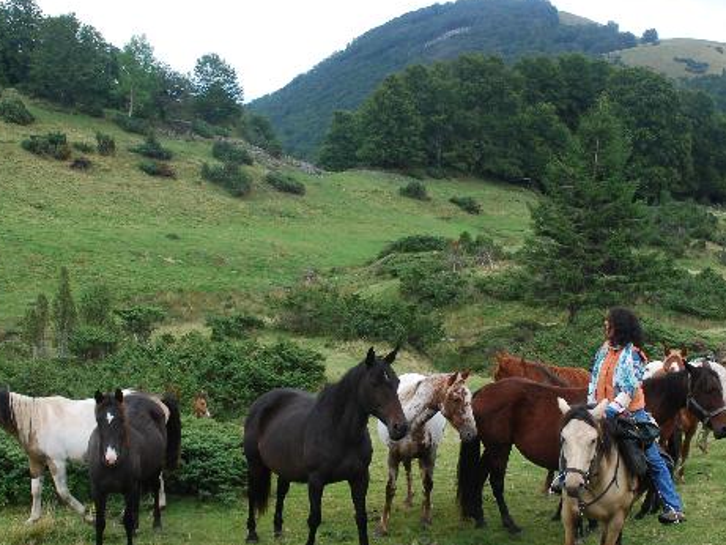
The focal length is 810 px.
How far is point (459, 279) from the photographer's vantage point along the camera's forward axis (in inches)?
1411

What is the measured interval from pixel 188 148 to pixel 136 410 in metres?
59.7

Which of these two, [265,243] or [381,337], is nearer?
[381,337]

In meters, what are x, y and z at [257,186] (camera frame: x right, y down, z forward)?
(-7.80, -6.30, 61.95)

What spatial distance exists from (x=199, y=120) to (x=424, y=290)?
176 ft

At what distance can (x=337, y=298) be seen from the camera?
104 feet

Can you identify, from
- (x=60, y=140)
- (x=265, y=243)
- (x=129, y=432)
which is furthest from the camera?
(x=60, y=140)

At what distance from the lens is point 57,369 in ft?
63.6

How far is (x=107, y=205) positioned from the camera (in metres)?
51.1

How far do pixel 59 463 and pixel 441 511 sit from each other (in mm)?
5686

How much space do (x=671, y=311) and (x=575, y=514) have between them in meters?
26.6

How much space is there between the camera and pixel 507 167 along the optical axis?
78.7 m

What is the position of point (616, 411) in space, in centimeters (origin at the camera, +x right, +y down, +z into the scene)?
(275, 151, 854)

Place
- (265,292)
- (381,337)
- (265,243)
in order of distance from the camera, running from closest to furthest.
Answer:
(381,337)
(265,292)
(265,243)

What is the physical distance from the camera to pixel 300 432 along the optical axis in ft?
33.4

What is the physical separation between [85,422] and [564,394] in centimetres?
672

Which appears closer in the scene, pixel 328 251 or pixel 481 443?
pixel 481 443

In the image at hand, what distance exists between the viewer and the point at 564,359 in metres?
26.6

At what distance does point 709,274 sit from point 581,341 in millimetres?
12782

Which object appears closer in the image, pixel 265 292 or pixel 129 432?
pixel 129 432

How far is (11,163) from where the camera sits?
54337mm

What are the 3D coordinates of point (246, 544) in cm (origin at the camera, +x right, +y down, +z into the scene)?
(-160, 375, 1101)

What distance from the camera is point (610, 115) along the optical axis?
40.5 metres
